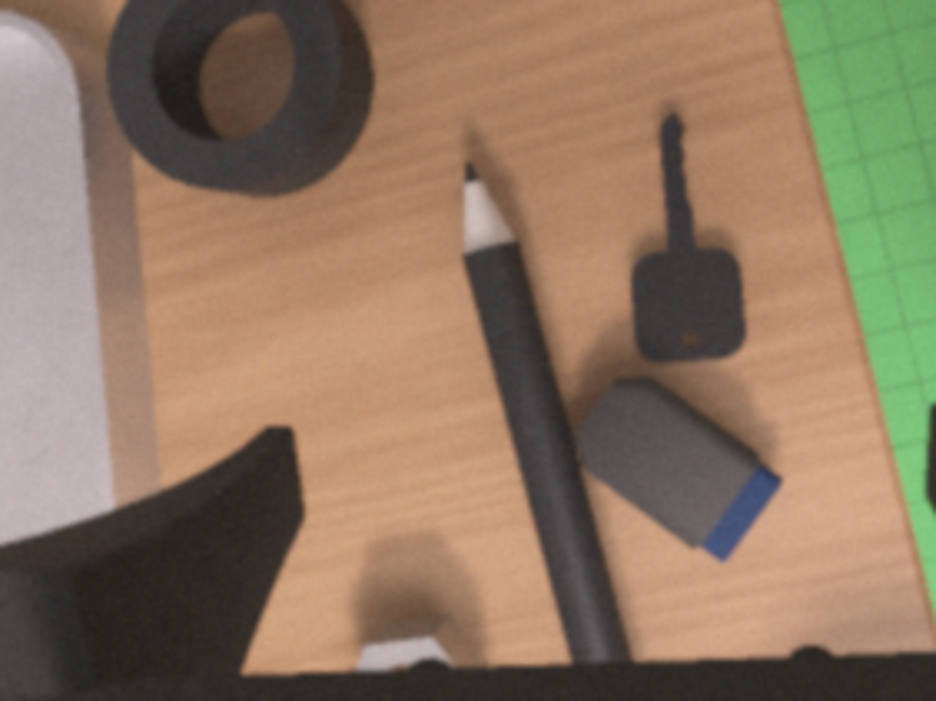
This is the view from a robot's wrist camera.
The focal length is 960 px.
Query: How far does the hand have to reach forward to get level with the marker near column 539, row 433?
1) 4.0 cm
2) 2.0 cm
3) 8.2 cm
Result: 1) 4.0 cm
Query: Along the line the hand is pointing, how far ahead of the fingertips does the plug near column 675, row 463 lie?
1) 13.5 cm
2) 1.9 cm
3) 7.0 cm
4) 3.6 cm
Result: 4) 3.6 cm
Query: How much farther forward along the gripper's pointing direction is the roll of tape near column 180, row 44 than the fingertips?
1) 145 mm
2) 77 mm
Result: 2) 77 mm
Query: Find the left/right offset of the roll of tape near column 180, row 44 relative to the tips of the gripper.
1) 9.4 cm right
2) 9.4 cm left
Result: 2) 9.4 cm left
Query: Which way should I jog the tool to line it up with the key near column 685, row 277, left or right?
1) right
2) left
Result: 1) right
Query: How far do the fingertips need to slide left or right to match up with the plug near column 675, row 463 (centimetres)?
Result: 1.4 cm right
